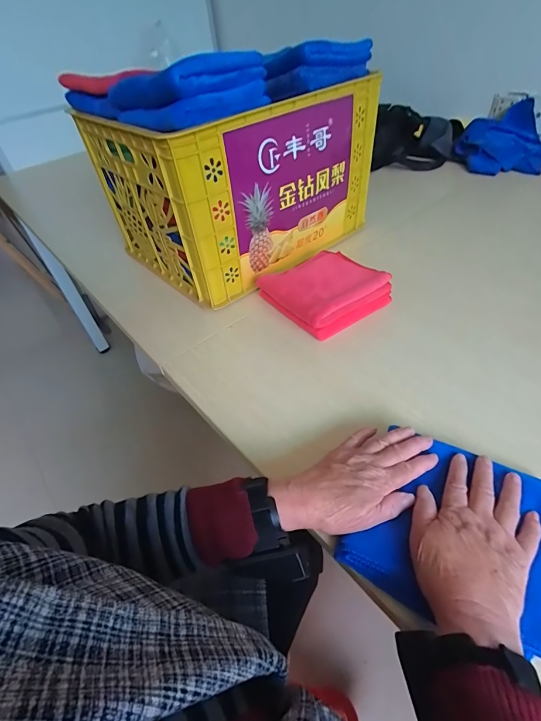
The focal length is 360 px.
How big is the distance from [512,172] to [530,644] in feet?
4.07

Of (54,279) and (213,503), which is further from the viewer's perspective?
(54,279)

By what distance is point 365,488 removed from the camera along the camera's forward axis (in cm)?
34.5

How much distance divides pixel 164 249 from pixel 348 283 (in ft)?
1.20

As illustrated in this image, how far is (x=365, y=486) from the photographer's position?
0.35m

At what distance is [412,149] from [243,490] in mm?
1457

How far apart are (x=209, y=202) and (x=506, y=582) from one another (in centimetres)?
58.1

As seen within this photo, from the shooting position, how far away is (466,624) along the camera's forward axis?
0.25 meters

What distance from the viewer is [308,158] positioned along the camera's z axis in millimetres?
659

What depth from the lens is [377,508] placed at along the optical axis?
0.34m

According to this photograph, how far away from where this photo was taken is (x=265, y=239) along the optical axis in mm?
676

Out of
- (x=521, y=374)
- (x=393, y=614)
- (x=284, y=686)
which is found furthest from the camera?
(x=521, y=374)

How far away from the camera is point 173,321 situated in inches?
27.07

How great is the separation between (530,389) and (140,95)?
2.411ft

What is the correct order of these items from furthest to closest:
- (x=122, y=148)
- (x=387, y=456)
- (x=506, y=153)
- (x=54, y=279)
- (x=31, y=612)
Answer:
(x=54, y=279) > (x=506, y=153) > (x=122, y=148) > (x=387, y=456) > (x=31, y=612)

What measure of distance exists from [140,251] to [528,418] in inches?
32.38

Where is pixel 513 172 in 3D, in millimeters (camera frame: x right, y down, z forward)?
(734, -569, 1082)

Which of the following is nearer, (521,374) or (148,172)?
(521,374)

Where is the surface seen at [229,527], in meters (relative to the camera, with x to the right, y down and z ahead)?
(-0.039, 0.157, 0.336)

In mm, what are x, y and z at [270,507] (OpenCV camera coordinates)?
(0, 138, 336)

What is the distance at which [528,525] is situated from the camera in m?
0.34

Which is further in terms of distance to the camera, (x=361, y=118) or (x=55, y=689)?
(x=361, y=118)

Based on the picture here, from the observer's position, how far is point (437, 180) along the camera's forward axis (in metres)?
1.08
